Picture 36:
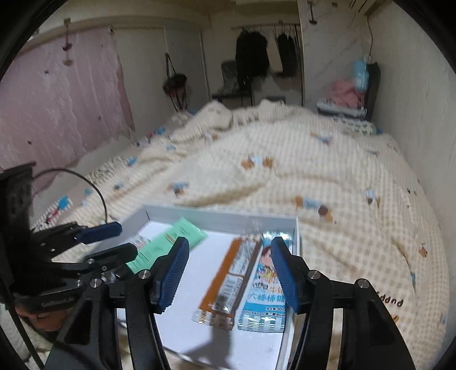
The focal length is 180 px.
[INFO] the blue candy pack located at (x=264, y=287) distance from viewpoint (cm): 15.5
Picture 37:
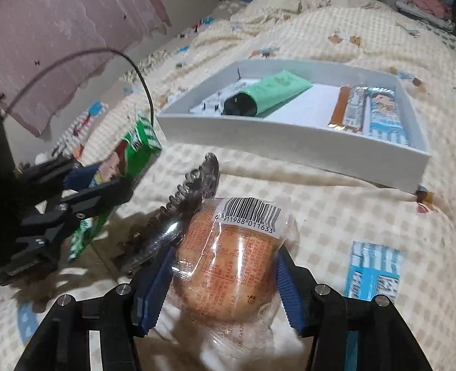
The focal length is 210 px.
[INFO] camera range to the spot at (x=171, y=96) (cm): 42.4
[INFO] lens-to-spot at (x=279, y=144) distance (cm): 16.1
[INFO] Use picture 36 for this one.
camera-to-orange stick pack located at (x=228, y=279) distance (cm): 17.0
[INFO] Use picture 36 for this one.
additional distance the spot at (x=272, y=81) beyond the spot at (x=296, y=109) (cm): 117.7
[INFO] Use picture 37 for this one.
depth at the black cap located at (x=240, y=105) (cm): 21.1
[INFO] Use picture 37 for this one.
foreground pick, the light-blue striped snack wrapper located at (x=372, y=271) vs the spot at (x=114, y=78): light-blue striped snack wrapper located at (x=372, y=271)
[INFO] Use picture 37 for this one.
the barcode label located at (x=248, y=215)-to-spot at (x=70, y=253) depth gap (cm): 2.2
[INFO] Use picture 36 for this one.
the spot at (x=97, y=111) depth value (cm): 107.5
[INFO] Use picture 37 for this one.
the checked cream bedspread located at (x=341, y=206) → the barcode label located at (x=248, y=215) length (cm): 7.6
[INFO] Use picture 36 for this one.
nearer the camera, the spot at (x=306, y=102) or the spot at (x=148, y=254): spot at (x=148, y=254)
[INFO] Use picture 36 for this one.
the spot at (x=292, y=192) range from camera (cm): 30.2
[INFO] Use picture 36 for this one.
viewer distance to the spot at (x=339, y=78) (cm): 126.3
